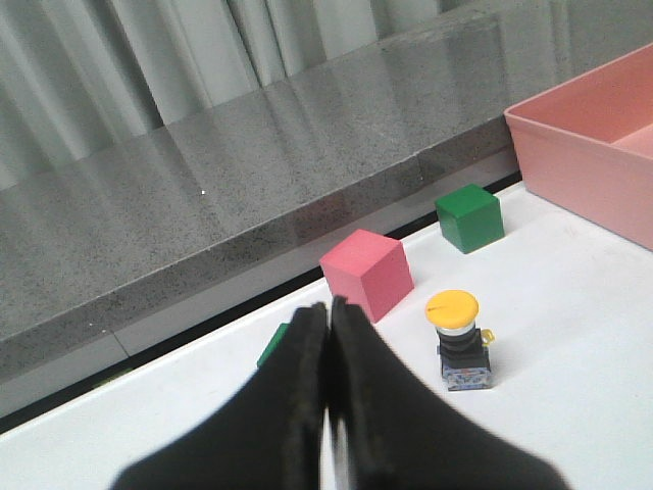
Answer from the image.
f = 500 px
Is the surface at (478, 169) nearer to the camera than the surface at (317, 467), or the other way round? the surface at (317, 467)
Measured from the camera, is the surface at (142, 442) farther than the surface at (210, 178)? no
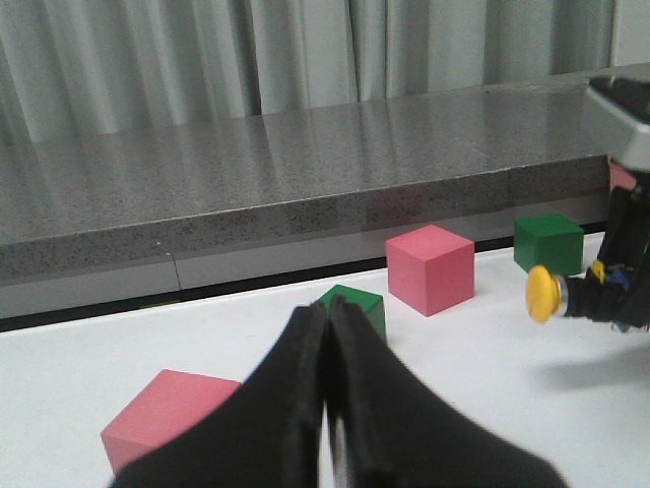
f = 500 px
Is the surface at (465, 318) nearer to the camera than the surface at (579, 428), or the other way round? the surface at (579, 428)
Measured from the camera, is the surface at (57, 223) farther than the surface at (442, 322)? yes
